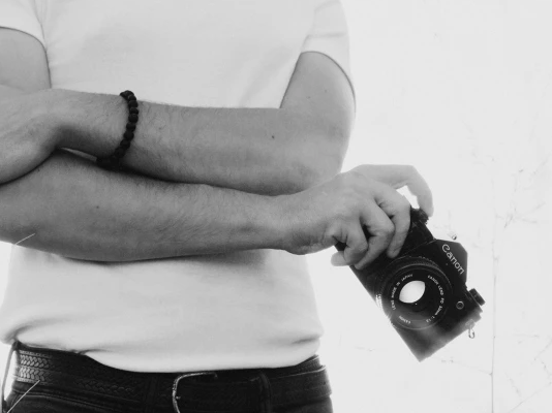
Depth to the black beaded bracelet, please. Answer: 36.4 inches.
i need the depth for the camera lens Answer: 39.8 inches.
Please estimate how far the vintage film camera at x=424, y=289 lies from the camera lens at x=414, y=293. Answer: 0.4 inches.
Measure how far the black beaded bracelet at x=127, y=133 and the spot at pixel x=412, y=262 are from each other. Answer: 10.7 inches.
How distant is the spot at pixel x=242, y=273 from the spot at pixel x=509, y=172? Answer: 22.1 inches.
